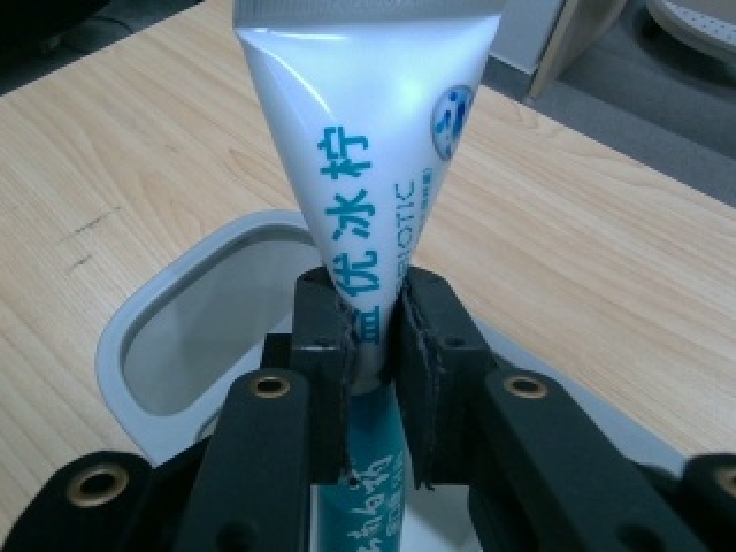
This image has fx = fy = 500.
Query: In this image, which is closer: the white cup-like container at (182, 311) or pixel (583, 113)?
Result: The white cup-like container at (182, 311).
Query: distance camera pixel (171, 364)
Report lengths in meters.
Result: 0.147 m.
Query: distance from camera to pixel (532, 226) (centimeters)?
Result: 31.0 cm.
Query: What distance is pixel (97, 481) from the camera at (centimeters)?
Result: 5.6 cm.
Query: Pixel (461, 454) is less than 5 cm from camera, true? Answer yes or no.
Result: No.
